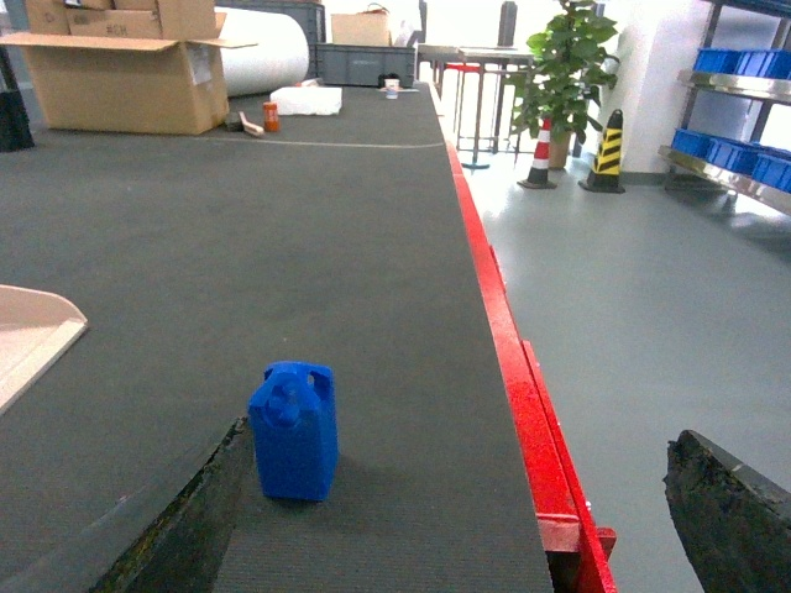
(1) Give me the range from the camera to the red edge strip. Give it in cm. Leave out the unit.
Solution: 46.0
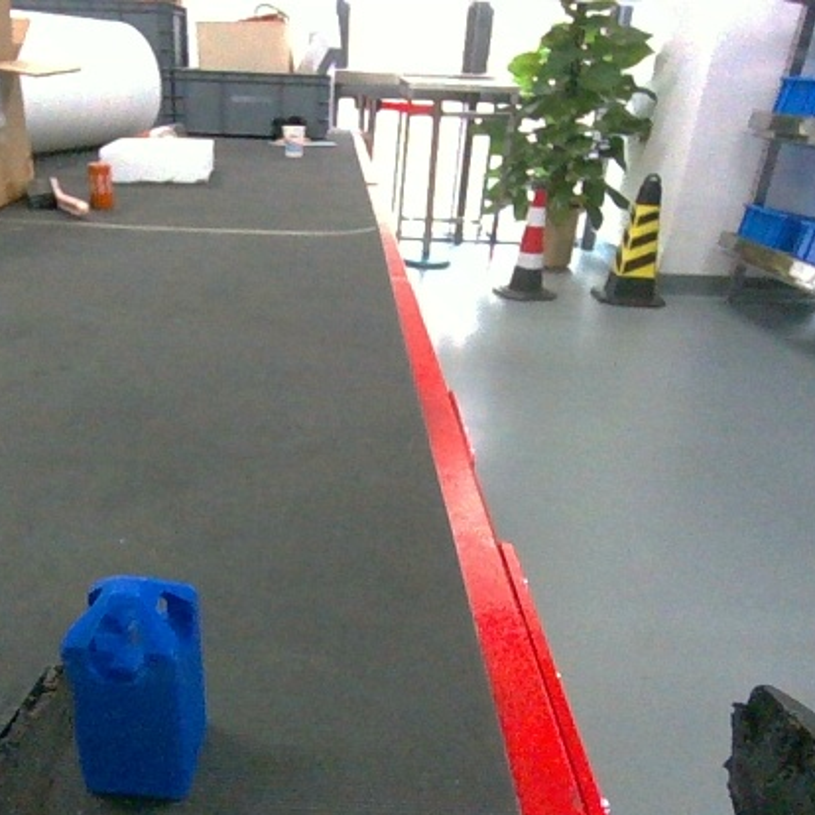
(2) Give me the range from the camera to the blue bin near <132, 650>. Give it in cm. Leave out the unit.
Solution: 30.0
